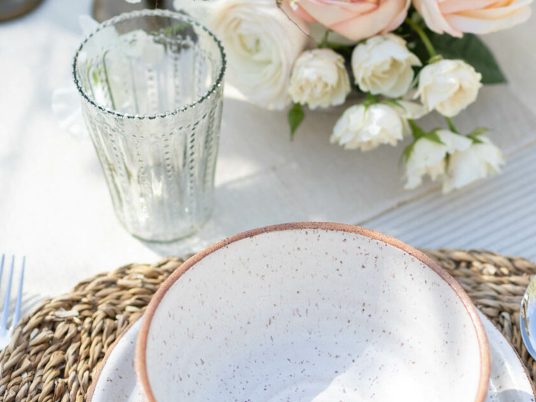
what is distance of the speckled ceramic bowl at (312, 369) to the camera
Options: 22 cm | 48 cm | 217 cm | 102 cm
102 cm

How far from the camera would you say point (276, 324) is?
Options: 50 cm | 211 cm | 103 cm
103 cm

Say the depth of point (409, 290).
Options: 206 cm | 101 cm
101 cm

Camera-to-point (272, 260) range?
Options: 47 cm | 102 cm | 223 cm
102 cm

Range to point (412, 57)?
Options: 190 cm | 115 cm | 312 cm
115 cm

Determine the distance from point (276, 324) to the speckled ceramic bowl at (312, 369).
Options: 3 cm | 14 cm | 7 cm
3 cm

